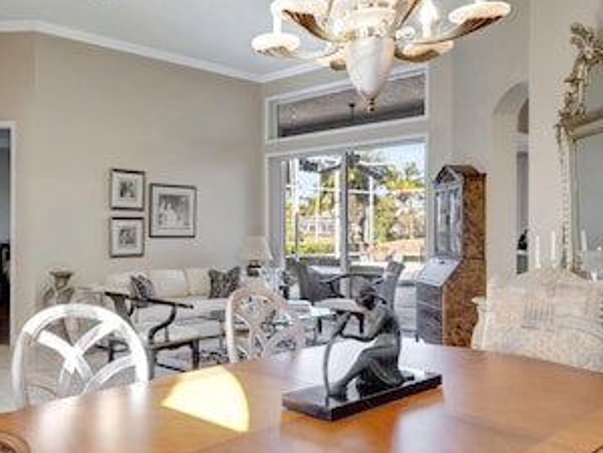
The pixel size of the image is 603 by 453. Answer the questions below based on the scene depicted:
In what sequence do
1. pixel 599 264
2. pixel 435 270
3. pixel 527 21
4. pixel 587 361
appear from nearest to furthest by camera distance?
pixel 587 361 < pixel 599 264 < pixel 527 21 < pixel 435 270

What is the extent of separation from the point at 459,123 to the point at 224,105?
3.01 metres

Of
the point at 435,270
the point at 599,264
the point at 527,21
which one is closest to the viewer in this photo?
the point at 599,264

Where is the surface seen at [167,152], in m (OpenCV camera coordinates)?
(-1.64, -0.90, 6.91)

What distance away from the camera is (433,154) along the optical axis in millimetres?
6568

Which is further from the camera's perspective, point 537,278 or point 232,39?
point 232,39

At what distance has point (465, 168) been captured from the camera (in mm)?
5700

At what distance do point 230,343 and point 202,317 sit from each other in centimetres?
303

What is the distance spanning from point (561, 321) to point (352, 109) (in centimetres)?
535

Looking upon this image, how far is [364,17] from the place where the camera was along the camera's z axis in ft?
7.36

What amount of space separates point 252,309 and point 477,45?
4053mm

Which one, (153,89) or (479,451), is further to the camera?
(153,89)

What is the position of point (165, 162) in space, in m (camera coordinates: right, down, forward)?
(-1.66, -0.78, 6.88)

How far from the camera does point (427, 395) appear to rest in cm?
183

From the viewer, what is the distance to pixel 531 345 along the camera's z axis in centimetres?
254

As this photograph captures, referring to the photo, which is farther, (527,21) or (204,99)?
(204,99)

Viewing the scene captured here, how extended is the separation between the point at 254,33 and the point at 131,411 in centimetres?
546

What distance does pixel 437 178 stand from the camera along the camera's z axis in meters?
6.24

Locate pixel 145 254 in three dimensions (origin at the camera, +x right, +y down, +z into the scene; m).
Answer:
(-1.83, 0.33, 6.60)

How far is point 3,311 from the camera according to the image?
27.5 feet

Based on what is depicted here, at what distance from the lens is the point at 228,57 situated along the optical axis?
7.18 metres

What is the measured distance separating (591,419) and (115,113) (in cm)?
572

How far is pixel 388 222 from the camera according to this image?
7.55 meters
